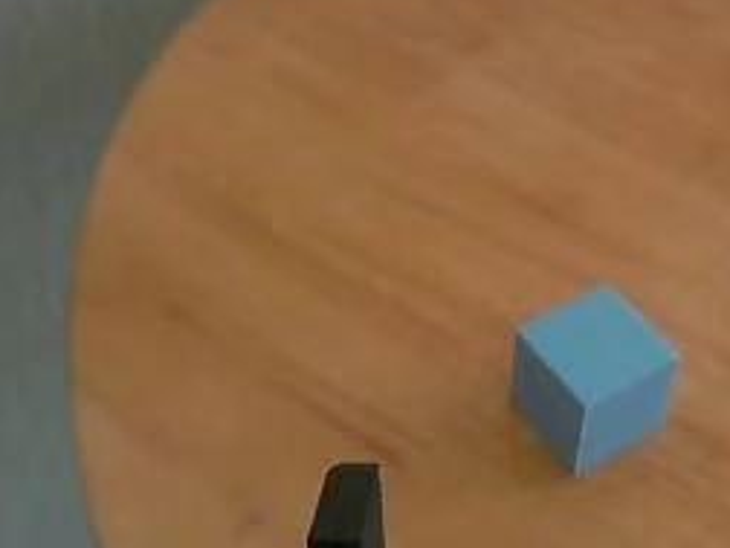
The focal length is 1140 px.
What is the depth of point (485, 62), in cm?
42.1
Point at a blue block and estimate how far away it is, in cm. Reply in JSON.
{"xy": [592, 381], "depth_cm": 27.9}
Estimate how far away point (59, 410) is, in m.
0.666
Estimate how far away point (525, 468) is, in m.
0.295
